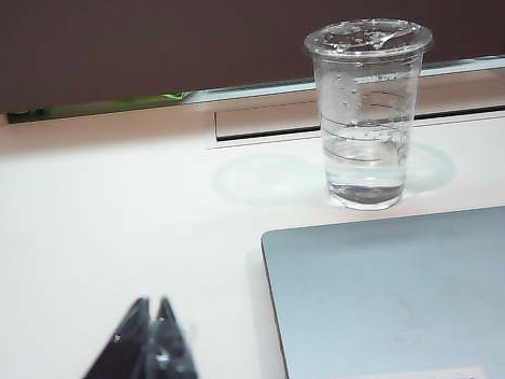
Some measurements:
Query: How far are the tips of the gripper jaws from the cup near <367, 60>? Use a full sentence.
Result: Measured from the fingertips, the cup is 303 millimetres away.
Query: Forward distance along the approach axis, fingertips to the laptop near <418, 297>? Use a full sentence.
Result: Ignoring sideways offset, the laptop near <418, 297> is ahead of the fingertips along the approach axis by 145 millimetres.
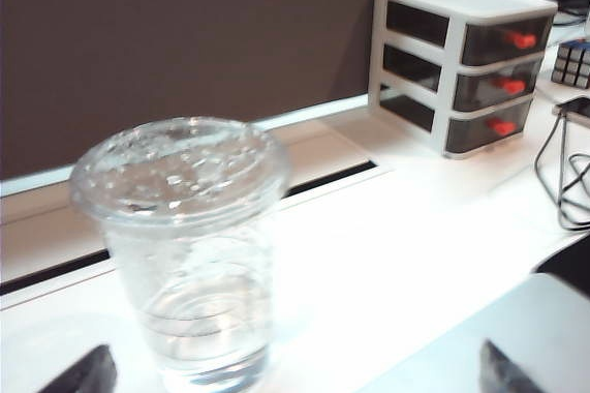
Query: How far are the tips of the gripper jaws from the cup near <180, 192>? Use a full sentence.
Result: Measured from the fingertips, the cup is 121 millimetres away.
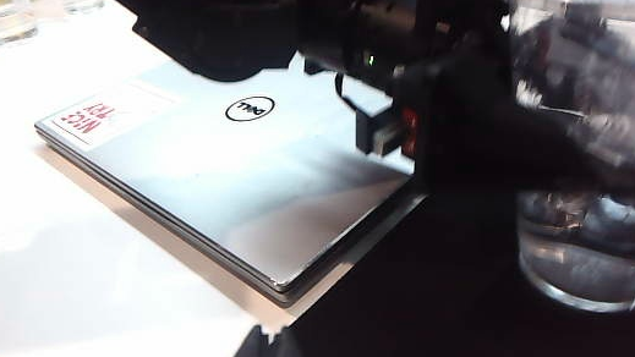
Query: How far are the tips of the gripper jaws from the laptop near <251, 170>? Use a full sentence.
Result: Measured from the fingertips, the laptop near <251, 170> is 275 millimetres away.
